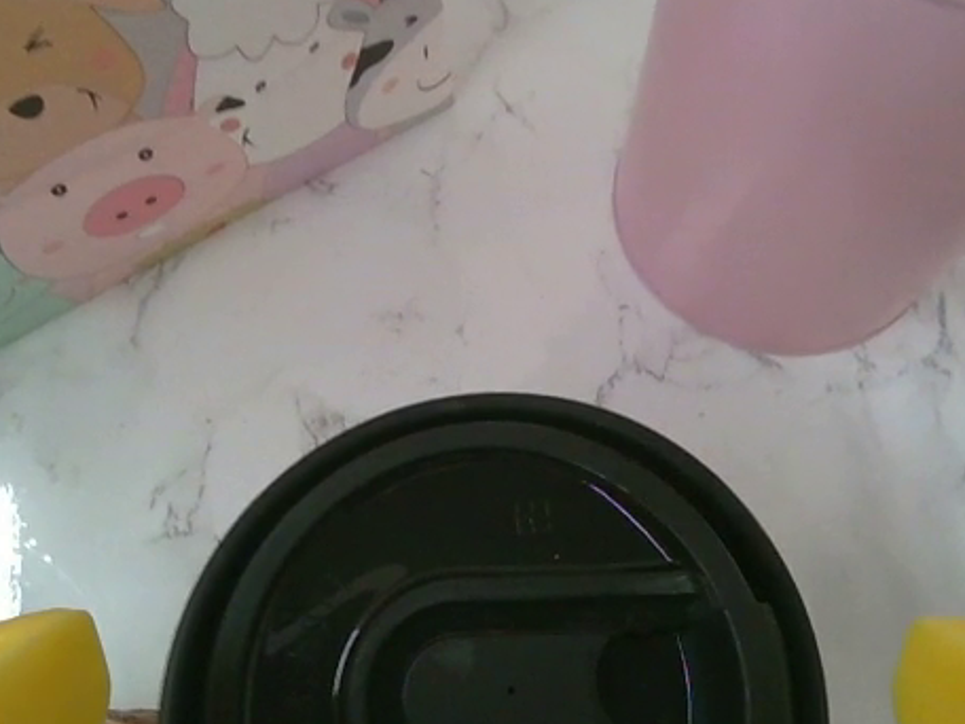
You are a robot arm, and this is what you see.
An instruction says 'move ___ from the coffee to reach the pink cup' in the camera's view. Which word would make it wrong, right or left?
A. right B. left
B. left
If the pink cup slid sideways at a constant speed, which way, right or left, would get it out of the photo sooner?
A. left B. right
B. right
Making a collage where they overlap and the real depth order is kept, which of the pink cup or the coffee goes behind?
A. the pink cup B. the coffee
A. the pink cup
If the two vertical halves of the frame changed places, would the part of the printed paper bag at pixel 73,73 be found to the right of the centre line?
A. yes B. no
A. yes
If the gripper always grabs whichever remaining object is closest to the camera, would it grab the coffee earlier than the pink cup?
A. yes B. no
A. yes
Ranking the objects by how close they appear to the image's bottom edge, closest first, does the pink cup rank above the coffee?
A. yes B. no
B. no
